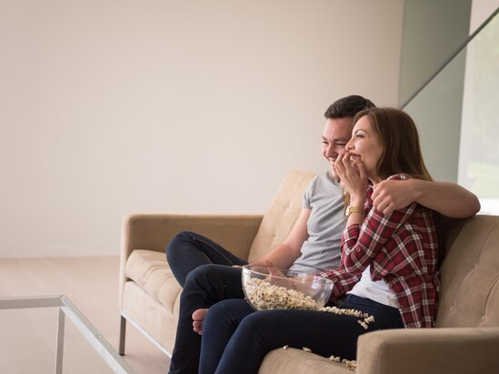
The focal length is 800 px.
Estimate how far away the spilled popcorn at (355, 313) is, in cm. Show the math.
Edge pixels: (322, 308), (368, 326)
True span ≈ 12.7 cm
Span in pixels = √((368 - 322)² + (326 - 308)²) = 49 px
Distance from the camera = focal length × true span / span in pixels = 800 × 12.7 / 49 = 207.3 cm
